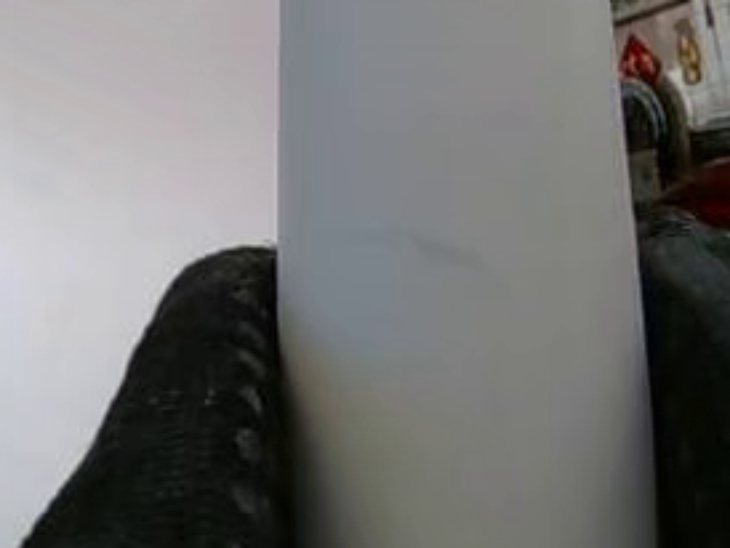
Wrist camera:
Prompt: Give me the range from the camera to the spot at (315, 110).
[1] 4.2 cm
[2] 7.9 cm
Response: 2

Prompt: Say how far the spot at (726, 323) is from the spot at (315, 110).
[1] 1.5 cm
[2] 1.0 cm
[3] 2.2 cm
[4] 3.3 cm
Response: 4

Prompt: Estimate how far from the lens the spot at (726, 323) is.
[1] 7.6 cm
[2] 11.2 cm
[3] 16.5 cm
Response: 1

